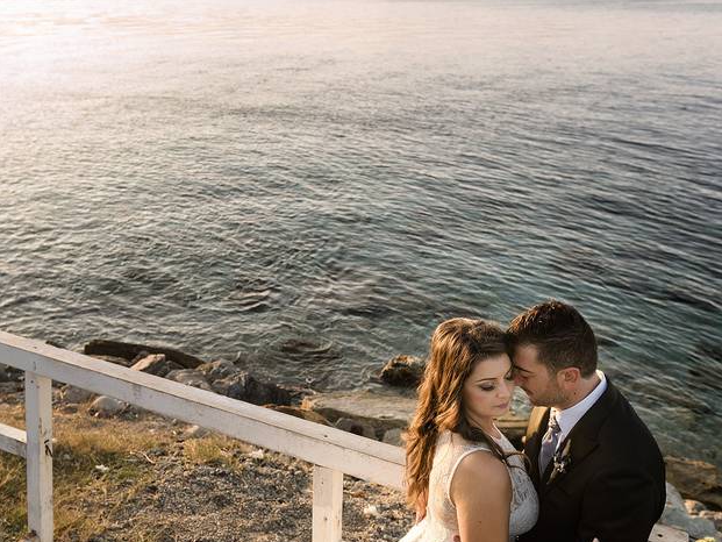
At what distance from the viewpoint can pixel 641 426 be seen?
379 centimetres

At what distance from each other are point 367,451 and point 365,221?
21.0 m

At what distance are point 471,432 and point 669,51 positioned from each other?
7716 centimetres

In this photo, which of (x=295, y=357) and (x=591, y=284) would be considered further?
(x=591, y=284)

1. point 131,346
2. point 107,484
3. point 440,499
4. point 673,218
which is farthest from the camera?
point 673,218

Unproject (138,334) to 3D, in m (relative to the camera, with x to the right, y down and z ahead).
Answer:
(-4.64, 1.32, 17.37)

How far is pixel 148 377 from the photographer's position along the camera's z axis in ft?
18.1

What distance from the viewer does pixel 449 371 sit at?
3.84 meters

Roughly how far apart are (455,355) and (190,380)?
34.9ft

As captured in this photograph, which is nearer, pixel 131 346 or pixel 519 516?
pixel 519 516

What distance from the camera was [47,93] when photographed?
48.5 metres

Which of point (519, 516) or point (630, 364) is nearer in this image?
point (519, 516)

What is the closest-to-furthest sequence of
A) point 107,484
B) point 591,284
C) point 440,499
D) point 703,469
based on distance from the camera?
point 440,499, point 107,484, point 703,469, point 591,284

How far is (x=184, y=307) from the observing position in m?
18.9

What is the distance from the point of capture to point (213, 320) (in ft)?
59.9

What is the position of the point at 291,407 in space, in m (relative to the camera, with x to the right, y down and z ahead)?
(-1.03, 2.01, 12.37)

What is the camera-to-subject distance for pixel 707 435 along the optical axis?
14402 millimetres

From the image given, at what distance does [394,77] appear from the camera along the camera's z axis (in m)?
57.6

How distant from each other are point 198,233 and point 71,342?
295 inches

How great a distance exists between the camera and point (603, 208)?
27.3 metres

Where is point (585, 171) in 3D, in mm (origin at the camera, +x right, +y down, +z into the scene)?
(8310, -3697, 32278)

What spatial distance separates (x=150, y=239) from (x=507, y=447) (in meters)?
20.4

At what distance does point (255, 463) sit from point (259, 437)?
426 cm
